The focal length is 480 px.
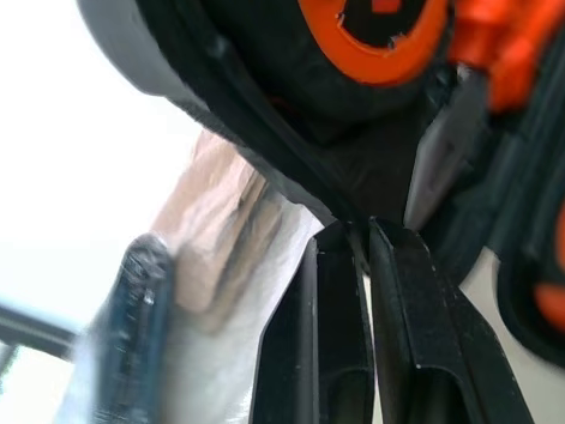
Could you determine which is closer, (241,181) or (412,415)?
(412,415)

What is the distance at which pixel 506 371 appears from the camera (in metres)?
0.058

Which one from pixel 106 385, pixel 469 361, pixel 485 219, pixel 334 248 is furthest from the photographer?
pixel 106 385

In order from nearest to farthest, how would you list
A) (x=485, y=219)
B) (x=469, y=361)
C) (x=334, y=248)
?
(x=469, y=361), (x=334, y=248), (x=485, y=219)

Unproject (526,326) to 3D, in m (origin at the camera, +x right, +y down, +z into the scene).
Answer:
(0.067, 0.032, 0.124)

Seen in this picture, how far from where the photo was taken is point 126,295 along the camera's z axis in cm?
34.8

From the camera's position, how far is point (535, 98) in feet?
0.455

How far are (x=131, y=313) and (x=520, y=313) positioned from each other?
0.913 ft

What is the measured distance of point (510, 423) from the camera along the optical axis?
5.3 centimetres

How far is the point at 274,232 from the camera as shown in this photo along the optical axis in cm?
32.5

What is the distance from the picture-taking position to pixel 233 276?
32.3 centimetres

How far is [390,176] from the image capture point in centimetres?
10.3

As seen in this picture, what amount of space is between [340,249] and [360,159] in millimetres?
24

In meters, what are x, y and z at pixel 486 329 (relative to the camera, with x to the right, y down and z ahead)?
(0.029, 0.017, 0.064)

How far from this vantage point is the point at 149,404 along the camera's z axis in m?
0.307

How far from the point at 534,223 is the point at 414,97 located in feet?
0.201

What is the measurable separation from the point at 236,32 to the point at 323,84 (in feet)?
0.060

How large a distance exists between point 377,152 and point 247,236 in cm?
23.7

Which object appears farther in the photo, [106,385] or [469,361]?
[106,385]

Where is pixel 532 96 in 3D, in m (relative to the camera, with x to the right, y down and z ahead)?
(0.077, -0.036, 0.140)

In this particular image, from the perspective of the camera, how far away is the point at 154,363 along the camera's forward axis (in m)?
0.327
